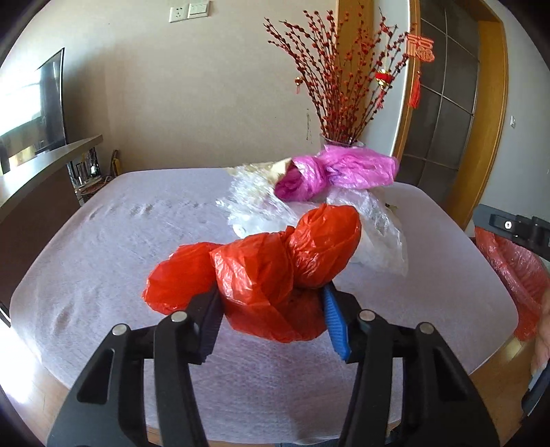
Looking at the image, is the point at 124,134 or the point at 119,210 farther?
the point at 124,134

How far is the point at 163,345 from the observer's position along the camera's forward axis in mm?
57

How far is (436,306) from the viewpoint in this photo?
6.17 inches

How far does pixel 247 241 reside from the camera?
0.103m

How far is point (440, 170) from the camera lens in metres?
1.218

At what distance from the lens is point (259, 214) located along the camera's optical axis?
0.187 metres

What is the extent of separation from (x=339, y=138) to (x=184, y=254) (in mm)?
513

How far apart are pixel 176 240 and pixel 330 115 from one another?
45.7cm

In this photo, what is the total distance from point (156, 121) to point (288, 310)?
3.171 feet

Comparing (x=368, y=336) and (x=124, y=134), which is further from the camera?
(x=124, y=134)

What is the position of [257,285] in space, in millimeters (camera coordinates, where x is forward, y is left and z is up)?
(88, 7, -26)

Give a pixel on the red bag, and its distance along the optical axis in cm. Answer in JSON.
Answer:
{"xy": [275, 271], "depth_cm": 9.2}

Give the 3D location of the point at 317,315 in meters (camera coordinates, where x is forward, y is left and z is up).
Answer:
(0.099, -0.022, -0.047)

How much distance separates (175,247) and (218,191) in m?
0.130

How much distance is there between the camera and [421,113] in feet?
3.208

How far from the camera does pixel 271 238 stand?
103mm

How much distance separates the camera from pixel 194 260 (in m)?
0.109

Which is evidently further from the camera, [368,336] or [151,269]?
[151,269]
